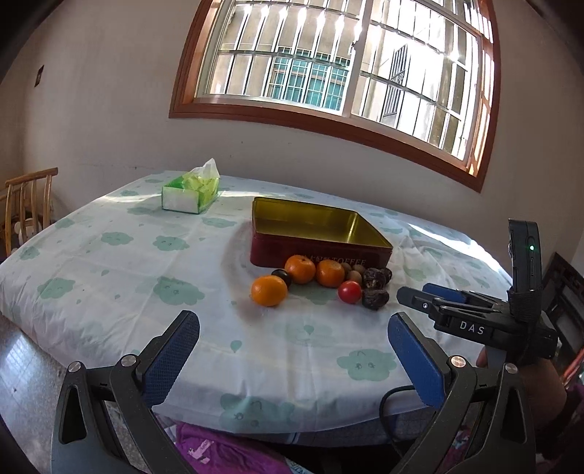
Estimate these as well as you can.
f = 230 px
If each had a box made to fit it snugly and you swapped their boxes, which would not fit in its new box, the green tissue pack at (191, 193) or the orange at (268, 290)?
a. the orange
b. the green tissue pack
b
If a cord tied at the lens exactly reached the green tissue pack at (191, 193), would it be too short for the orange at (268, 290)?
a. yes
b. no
b
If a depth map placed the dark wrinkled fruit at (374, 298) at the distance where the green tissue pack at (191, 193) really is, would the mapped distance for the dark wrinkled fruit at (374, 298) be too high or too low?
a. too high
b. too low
a
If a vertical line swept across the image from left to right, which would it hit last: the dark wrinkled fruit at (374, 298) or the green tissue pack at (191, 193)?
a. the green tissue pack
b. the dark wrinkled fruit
b
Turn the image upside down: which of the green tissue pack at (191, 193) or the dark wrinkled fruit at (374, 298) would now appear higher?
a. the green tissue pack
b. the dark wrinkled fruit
b
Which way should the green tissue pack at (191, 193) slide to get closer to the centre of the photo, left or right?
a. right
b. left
a
